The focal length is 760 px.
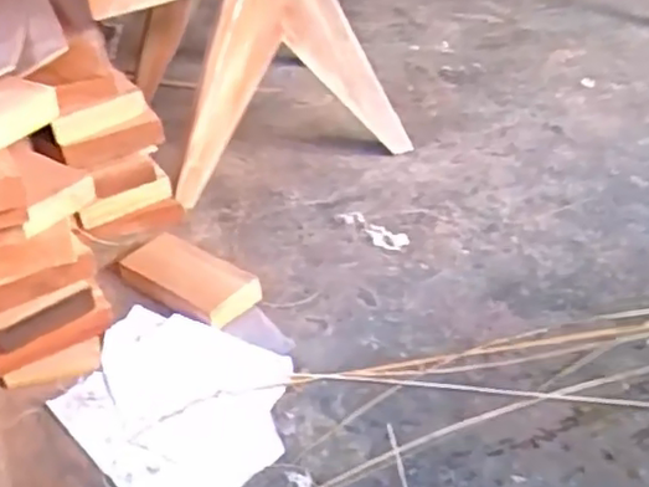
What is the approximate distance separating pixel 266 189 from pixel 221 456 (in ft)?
1.875

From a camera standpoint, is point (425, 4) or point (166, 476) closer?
point (166, 476)

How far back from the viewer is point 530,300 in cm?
113.6

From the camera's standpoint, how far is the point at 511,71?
170.0 cm

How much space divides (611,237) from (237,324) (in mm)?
617

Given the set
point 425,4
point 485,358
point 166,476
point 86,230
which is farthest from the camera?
point 425,4

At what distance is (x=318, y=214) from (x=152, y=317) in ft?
1.156

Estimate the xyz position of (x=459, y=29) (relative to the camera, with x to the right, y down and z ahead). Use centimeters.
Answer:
(36.6, -58.0, 207.2)

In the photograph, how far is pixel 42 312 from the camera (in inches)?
39.33

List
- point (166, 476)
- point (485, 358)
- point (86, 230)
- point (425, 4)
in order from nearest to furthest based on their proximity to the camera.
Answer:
point (166, 476), point (485, 358), point (86, 230), point (425, 4)

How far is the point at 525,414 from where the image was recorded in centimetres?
94.9

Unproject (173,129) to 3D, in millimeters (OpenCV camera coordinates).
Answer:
(-355, -266, 1782)

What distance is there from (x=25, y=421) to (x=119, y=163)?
1.472 feet

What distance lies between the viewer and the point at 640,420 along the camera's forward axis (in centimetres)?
93.7

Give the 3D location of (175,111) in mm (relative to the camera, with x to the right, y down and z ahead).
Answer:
(-345, -306, 1761)

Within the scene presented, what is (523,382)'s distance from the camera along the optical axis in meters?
0.996

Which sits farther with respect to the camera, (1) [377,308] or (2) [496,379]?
(1) [377,308]

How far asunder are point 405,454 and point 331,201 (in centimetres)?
59.1

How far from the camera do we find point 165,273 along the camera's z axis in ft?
3.905

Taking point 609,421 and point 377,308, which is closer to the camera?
point 609,421

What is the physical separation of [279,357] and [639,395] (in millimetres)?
469

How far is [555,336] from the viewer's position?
1061 millimetres

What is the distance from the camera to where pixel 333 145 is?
4.961 ft
